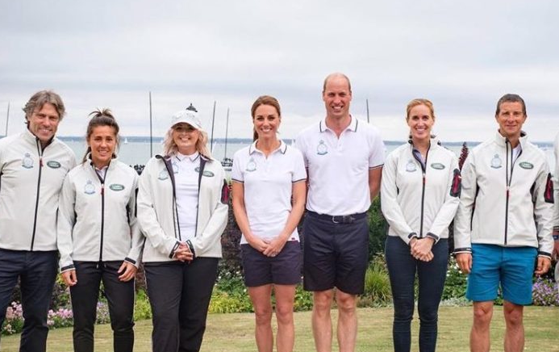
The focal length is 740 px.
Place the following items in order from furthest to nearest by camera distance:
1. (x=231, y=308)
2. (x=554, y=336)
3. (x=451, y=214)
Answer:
(x=231, y=308) > (x=554, y=336) > (x=451, y=214)

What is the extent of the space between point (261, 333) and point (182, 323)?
619 mm

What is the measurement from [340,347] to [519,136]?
217 cm

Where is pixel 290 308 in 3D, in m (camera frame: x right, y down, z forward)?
(0.09, 1.02, 5.71)

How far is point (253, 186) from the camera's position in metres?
5.61

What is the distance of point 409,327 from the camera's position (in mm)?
5802

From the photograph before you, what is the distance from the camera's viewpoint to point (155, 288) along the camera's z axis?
5.53 m

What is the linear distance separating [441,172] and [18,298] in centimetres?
1037

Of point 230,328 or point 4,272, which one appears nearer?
point 4,272

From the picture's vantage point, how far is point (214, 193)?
5.67 m

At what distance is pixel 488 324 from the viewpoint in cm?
568

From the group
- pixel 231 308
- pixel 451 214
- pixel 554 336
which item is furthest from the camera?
pixel 231 308

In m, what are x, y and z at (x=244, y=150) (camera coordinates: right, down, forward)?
(-0.28, -0.20, 5.79)

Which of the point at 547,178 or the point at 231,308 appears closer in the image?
the point at 547,178

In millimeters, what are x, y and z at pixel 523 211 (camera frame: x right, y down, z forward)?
(1816, 261, 5492)

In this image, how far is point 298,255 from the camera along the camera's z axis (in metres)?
5.66

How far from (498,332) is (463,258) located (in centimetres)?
688

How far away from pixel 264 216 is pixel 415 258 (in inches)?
47.2

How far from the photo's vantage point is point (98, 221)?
563 cm

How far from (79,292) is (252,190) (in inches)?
60.0

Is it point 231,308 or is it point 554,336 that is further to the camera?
point 231,308

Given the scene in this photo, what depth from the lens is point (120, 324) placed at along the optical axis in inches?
227

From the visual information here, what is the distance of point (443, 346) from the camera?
34.4ft
